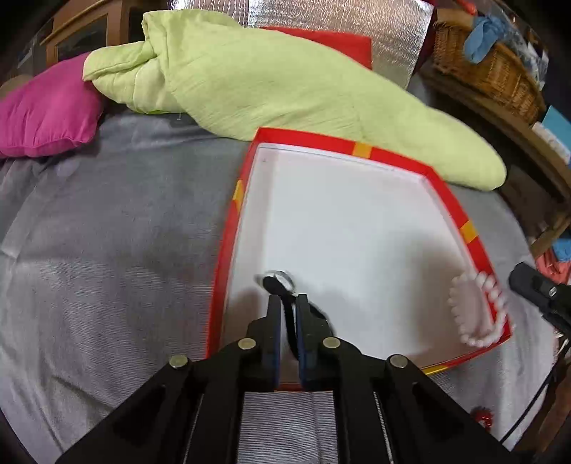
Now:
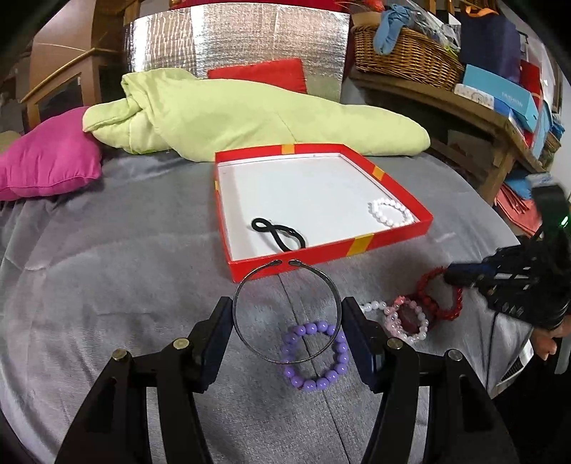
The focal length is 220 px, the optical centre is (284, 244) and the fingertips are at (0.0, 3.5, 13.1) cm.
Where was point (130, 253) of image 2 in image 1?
[94, 290]
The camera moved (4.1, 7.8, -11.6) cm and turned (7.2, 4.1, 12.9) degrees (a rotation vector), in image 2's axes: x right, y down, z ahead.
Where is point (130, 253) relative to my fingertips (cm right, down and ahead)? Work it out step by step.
In image 1: (94, 290)
Lens distortion: too large to triangulate
Depth: about 22.3 cm
Right of the camera: about -19.2 cm
Down from the camera: about 1.0 cm
Offset = (right, down, depth) - fingertips = (-19.2, 1.0, 22.3) - (0.0, 3.5, 13.1) = (-19.2, -2.5, 9.2) cm
Between the fingers? no
